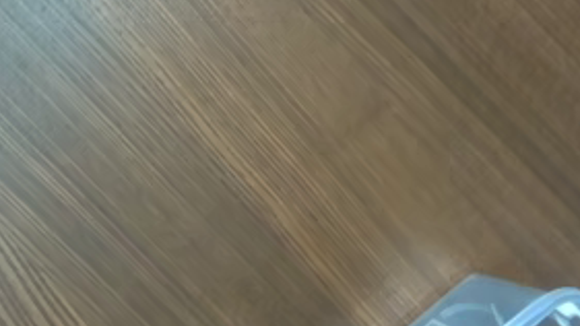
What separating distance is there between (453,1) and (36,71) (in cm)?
25.6

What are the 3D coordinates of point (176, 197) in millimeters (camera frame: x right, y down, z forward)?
(-68, 20, 394)

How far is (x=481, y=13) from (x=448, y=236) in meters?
0.14

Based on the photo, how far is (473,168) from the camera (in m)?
0.43

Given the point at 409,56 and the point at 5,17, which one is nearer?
the point at 5,17

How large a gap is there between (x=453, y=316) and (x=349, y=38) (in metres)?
0.17

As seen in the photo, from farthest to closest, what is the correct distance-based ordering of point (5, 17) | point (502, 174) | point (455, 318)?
point (502, 174) > point (455, 318) > point (5, 17)

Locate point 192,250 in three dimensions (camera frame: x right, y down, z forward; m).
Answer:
(-0.058, 0.052, 0.397)

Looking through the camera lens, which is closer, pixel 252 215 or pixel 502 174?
pixel 252 215

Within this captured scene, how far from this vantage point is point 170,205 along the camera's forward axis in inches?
15.50

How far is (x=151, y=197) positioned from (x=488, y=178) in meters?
0.20

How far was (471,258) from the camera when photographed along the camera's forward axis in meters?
0.43

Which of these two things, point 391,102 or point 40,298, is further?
point 391,102

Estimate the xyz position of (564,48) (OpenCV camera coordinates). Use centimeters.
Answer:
(16.6, -7.1, 43.7)

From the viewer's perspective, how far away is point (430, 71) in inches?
16.60

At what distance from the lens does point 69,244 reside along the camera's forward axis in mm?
383

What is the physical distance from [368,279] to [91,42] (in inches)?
8.58

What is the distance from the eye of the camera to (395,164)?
0.42 m

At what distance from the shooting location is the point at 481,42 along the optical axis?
1.402ft

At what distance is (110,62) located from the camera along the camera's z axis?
0.39m

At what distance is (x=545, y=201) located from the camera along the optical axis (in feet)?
1.43

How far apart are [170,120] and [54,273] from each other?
11.3 centimetres

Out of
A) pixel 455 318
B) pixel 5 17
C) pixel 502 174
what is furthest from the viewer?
pixel 502 174
